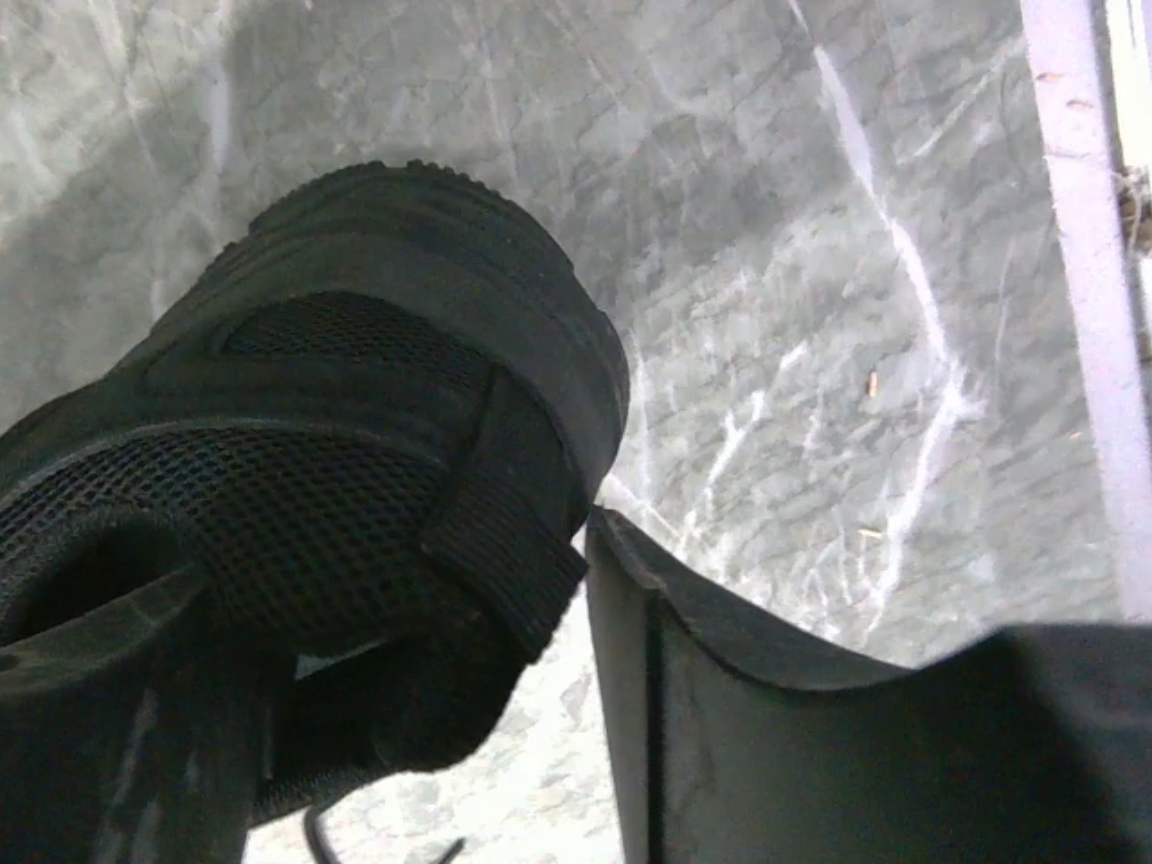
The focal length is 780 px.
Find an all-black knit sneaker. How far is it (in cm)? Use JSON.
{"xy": [328, 463], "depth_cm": 10.5}
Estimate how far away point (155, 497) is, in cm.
10.6
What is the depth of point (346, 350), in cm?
11.9
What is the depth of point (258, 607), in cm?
10.1
